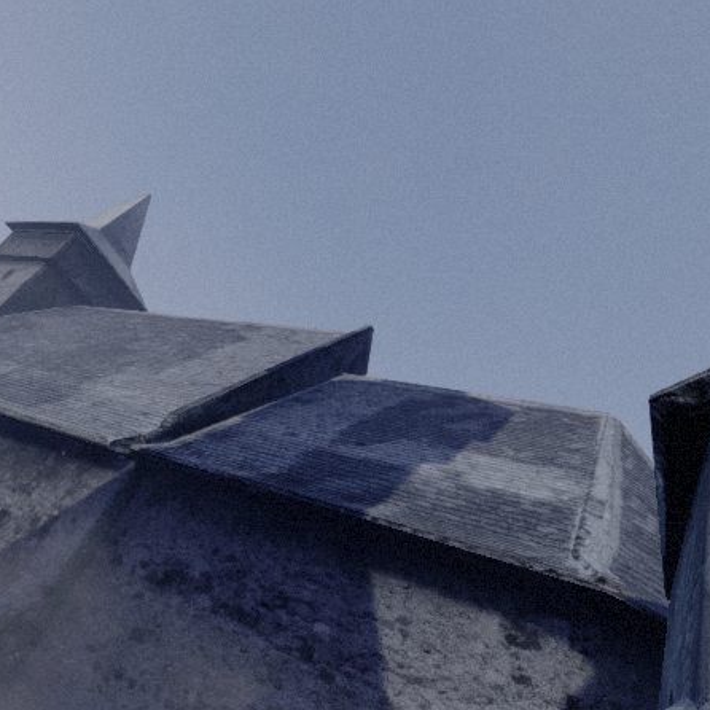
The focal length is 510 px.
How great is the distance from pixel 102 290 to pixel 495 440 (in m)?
17.6

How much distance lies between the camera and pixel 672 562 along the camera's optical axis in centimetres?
393

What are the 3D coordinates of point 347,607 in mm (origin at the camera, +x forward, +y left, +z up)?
(5320, 81, -2788)

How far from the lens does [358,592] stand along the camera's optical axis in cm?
539

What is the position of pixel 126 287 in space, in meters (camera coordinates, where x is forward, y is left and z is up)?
(20.85, 9.32, 2.61)

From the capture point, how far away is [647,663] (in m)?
4.74

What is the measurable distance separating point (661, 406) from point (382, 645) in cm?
371

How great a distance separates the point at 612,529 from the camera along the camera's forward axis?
588 centimetres

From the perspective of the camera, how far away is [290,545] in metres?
6.01

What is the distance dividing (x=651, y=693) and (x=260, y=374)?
24.7 ft

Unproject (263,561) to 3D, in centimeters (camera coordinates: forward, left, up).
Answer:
(597, 112, -255)

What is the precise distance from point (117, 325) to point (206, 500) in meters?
10.5

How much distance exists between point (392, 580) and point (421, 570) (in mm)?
333

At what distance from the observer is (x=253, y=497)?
6.62 metres

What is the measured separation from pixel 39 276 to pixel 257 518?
16.4 m

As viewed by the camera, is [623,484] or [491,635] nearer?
[491,635]

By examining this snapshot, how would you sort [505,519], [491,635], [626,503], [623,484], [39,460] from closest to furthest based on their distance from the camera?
[491,635] → [505,519] → [626,503] → [623,484] → [39,460]

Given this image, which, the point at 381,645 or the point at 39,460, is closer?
the point at 381,645

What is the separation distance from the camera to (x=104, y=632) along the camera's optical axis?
19.5ft

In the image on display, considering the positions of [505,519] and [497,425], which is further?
[497,425]

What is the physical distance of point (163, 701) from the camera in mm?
5195

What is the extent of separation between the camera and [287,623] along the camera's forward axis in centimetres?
539

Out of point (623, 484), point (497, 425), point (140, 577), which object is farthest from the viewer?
point (497, 425)
